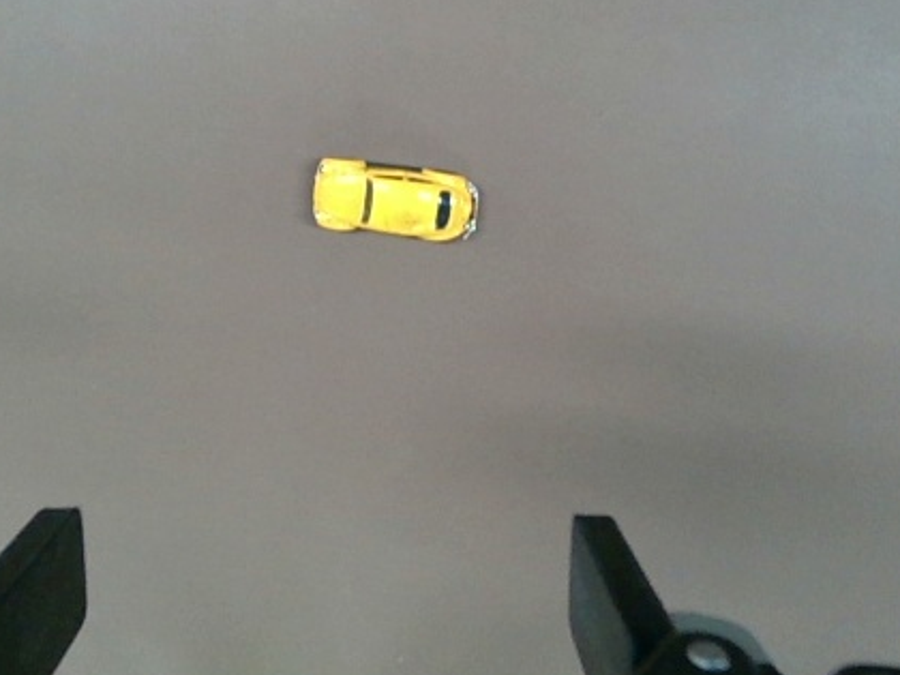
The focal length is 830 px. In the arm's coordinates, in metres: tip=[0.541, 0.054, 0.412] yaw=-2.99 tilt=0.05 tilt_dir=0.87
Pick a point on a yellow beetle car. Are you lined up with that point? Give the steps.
Yellow beetle car: pixel (423, 204)
Spot straight below the gripper: (387, 235)
Gap right in the picture: about 0.023 m
Gap up in the picture: about 0.020 m
Picture right, in the arm's axes = (cos(yaw), sin(yaw)) = (cos(-2.99), sin(-2.99)) = (-0.989, -0.151)
Picture up, in the arm's axes = (-sin(yaw), cos(yaw)) = (0.151, -0.989)
Move = gap right * picture right + gap up * picture up = 0.023 * (-0.989, -0.151) + 0.020 * (0.151, -0.989) = (-0.020, -0.023) m
Target = tip + move = (0.541, 0.054) + (-0.020, -0.023) = (0.521, 0.031) m
Length of the move = sqrt((-0.020)^2 + (-0.023)^2) = 0.030 m
Lined up (within 0.02 m)? 0.030 >= 0.02, so no
